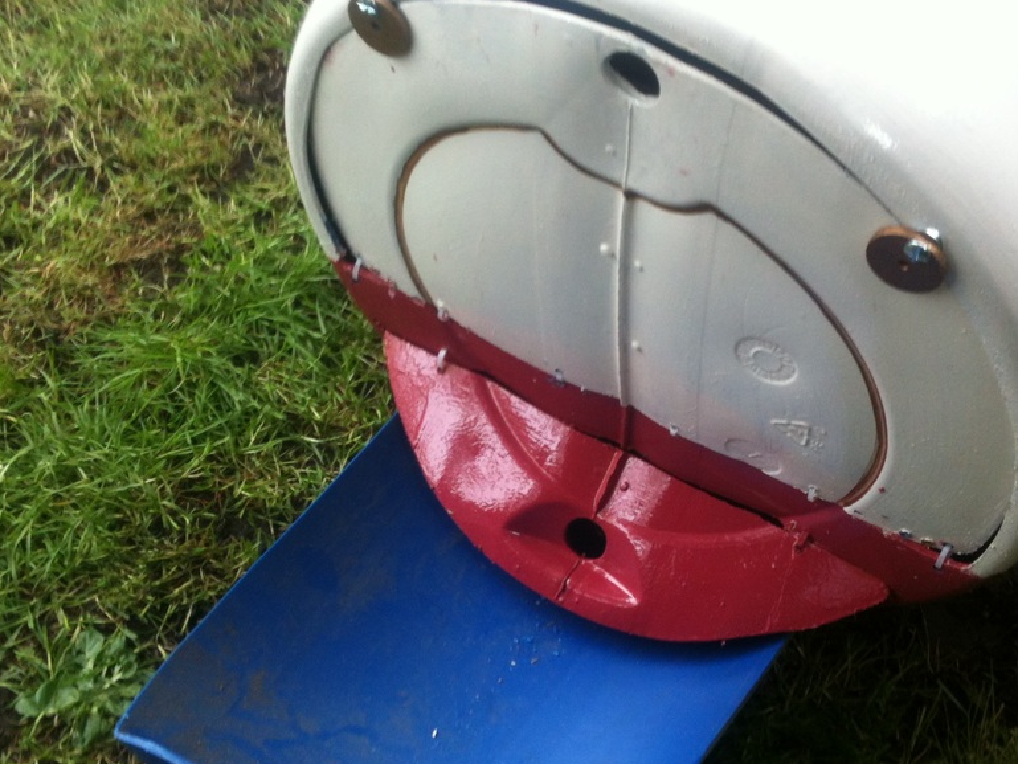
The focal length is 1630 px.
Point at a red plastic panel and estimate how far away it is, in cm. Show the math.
Location: (625, 499)
Endpoints: (336, 268), (947, 595)
Size in the image = √((947 - 336)² + (595 - 268)²) = 693 px
Actual size ≈ 46.0 cm
Depth = focal length × actual size / size in the image = 1630 × 46.0 / 693 = 108.2 cm
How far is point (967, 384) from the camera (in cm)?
80.4
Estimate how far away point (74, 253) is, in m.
1.454
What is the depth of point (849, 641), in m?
1.201
